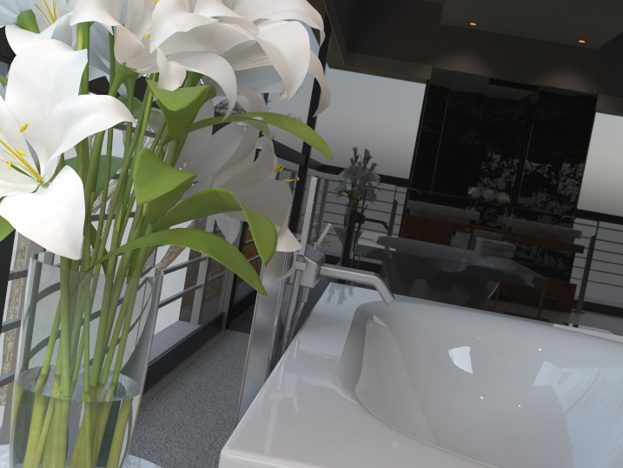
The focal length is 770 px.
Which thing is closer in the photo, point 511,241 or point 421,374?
point 421,374

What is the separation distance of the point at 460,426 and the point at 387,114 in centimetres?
194

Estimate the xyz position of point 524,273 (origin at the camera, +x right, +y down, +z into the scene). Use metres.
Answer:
(1.12, 0.21, 4.03)

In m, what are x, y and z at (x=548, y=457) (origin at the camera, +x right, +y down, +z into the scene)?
(0.78, 0.74, 2.52)

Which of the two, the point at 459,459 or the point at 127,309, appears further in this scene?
the point at 459,459

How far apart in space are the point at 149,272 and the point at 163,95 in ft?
1.01

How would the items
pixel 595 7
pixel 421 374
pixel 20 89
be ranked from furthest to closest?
pixel 595 7
pixel 421 374
pixel 20 89

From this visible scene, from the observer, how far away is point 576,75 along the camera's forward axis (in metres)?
3.95

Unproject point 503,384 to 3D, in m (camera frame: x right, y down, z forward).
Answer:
(0.67, 0.52, 2.68)

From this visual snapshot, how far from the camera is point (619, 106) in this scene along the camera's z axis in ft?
12.9

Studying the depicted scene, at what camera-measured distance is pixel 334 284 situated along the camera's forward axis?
2.91 meters

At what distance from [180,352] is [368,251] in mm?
1258

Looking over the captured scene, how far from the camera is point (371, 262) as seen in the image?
410cm

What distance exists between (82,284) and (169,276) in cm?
300

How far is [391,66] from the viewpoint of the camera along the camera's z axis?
4.04 metres

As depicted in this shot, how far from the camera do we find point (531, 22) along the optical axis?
156 inches

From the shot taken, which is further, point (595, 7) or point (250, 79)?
point (595, 7)

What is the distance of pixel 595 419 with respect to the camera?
253cm

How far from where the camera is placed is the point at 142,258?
84 centimetres

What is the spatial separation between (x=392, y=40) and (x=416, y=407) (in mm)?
2178

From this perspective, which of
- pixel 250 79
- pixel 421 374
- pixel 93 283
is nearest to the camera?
pixel 93 283

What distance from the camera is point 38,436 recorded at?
2.59ft

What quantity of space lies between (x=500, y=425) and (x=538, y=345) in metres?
0.31
